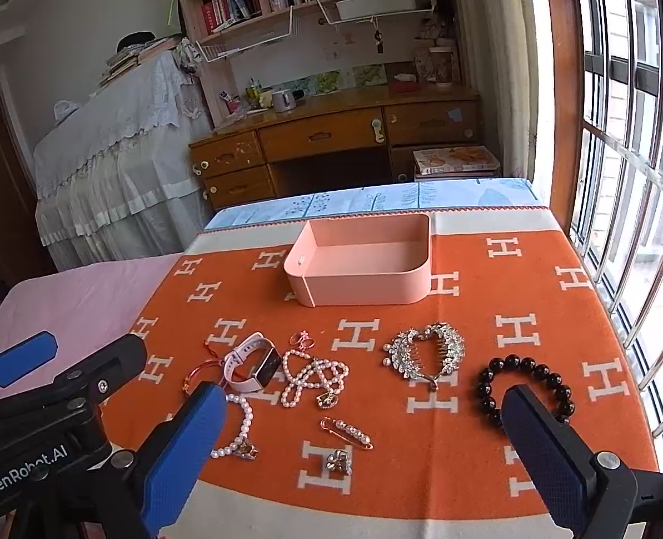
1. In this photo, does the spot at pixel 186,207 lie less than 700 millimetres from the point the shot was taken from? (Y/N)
N
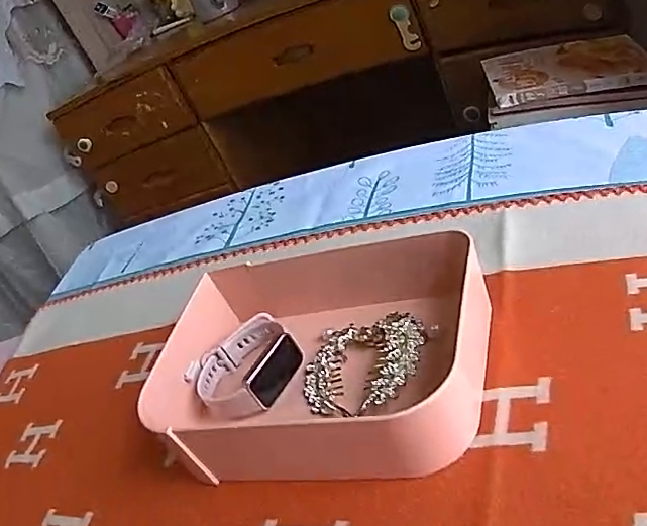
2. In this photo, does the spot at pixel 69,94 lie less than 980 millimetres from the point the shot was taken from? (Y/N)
N
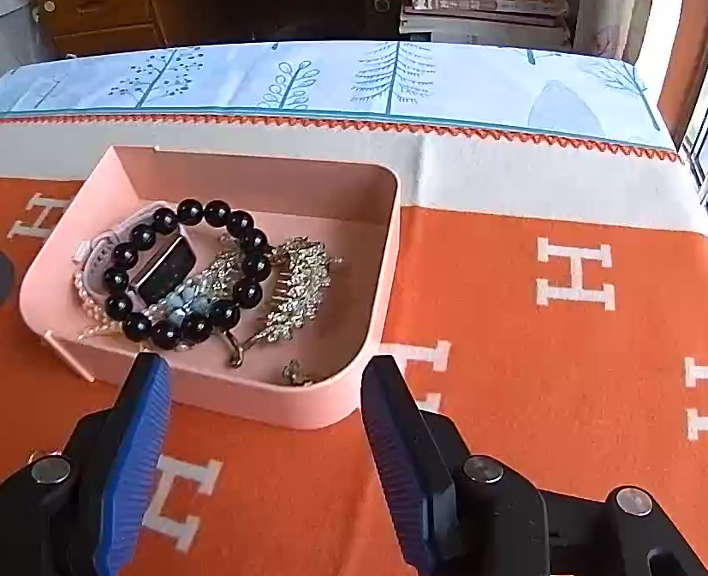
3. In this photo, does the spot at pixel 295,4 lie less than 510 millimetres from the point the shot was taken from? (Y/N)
N
